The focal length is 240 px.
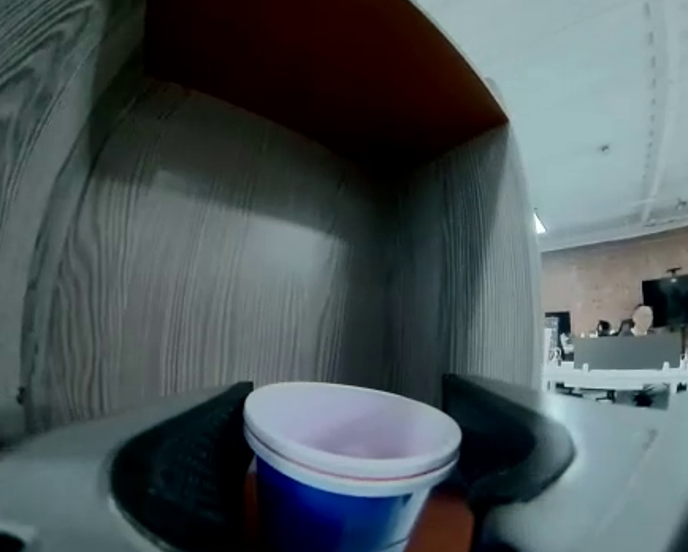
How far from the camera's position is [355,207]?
0.219 meters

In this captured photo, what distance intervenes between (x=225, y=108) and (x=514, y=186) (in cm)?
22.2

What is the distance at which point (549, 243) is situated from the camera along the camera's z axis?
3.745 meters

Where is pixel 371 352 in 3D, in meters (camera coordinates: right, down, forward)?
(0.025, 0.070, 0.211)

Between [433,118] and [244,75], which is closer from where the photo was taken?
[244,75]

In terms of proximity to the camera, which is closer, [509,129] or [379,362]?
[509,129]

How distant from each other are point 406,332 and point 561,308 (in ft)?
17.041

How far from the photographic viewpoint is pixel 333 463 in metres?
0.052

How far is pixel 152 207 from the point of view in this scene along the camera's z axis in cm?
12.0

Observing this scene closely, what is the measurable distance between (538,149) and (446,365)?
304.8cm

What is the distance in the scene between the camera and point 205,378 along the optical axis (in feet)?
0.428

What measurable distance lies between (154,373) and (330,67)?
0.219 metres

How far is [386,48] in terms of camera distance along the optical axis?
4.28 inches

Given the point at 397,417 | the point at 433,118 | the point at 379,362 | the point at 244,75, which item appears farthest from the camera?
the point at 379,362

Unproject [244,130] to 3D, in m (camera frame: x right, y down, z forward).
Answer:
(-0.077, -0.113, 0.160)

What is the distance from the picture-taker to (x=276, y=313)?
164 millimetres

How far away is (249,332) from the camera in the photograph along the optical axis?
0.151m

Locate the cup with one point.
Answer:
[346, 500]
